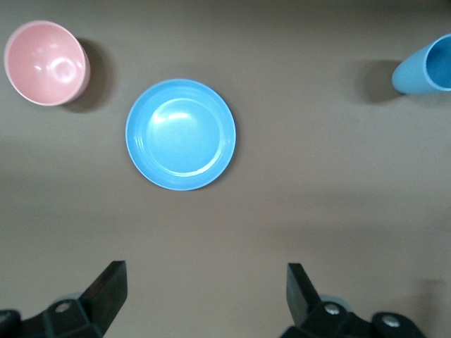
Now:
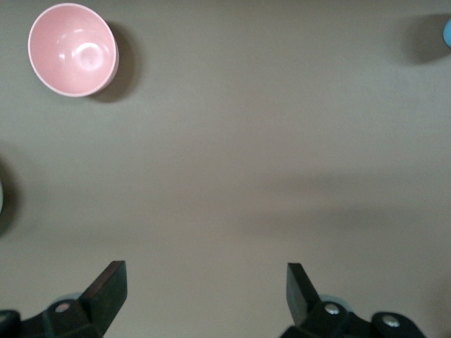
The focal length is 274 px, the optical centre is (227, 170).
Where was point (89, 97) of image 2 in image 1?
[60, 106]
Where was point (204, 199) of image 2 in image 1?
[160, 211]
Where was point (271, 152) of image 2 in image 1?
[226, 173]
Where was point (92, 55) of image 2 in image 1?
[66, 69]
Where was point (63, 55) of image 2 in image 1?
[39, 67]
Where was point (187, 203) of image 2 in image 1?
[145, 213]
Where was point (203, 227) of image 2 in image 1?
[158, 237]
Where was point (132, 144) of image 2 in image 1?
[98, 153]
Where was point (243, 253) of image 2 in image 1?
[194, 265]
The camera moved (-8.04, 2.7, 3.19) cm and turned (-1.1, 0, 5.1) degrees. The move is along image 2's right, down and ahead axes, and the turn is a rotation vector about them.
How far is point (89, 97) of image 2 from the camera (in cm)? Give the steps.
Same point in image 1: (60, 106)
Lens distortion: small
Corrected for the turn = (60, 106) rotated by (1.1, 0, -5.1) degrees = (54, 116)
Shift in x = 54 - 89 = -35 px
Pixels from centre = 54 - 227 = -173 px
Depth = (focal length * move right - pixels from centre * move ahead) / shift = (274 * (-8.04) - (-173) * 3.19) / (-35) = (-2202.96 - (-551.87)) / (-35) = -1651.09 / (-35) = 47.2 cm
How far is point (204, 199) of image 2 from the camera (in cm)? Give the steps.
Same point in image 1: (160, 211)
Lens distortion: small
Corrected for the turn = (160, 211) rotated by (1.1, 0, -5.1) degrees = (164, 211)
Shift in x = 164 - 204 = -40 px
Pixels from centre = 164 - 227 = -63 px
Depth = (focal length * move right - pixels from centre * move ahead) / shift = (274 * (-8.04) - (-63) * 3.19) / (-40) = (-2202.96 - (-200.97)) / (-40) = -2001.99 / (-40) = 50.0 cm
